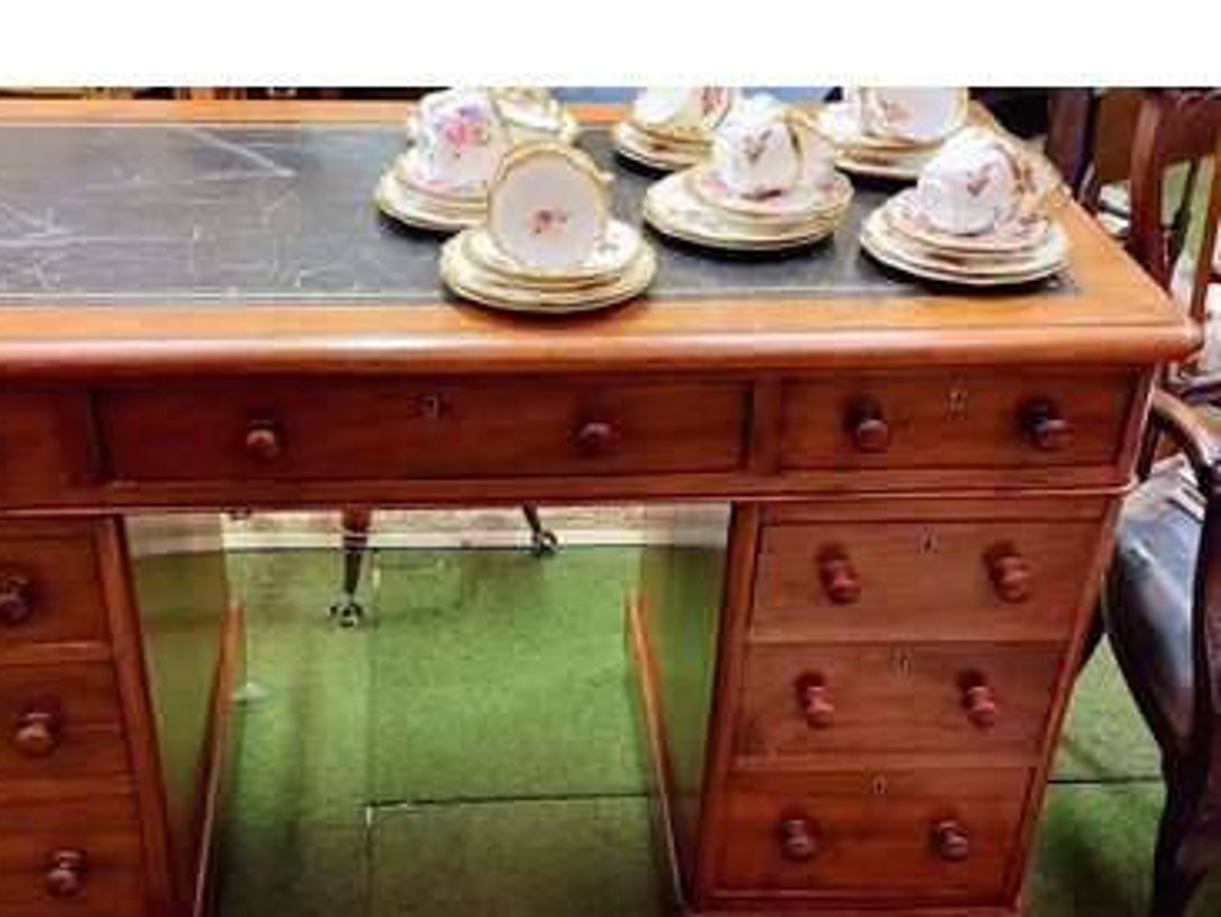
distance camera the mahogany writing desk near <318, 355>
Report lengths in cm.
162.4 centimeters

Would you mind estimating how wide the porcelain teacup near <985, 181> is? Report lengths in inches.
4.3 inches

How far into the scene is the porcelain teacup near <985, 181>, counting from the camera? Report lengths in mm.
1700 millimeters

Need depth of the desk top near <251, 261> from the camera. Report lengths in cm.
174.9 centimeters

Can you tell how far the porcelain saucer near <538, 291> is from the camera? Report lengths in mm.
1660 millimeters

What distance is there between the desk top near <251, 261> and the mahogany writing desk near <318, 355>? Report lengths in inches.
6.4 inches

